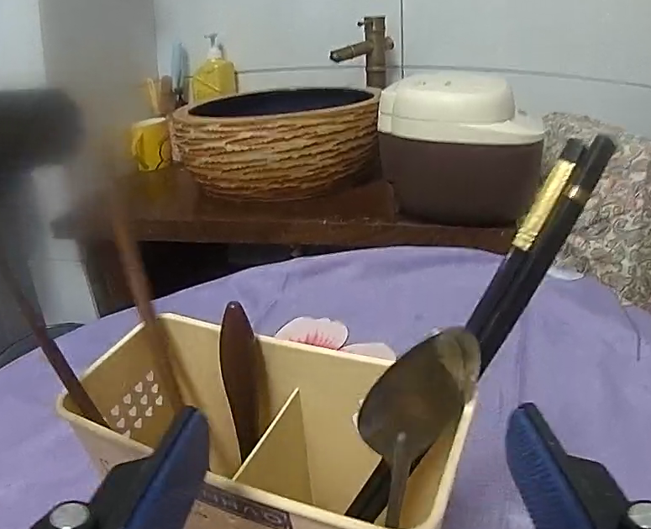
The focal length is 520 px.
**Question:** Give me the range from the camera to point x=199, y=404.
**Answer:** 22.6 cm

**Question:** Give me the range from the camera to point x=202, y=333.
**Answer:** 21.3 cm

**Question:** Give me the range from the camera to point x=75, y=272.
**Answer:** 96.3 cm

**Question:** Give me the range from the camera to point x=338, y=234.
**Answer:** 72.8 cm

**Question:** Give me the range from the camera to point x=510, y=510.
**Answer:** 27.5 cm

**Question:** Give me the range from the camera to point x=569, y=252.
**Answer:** 66.1 cm

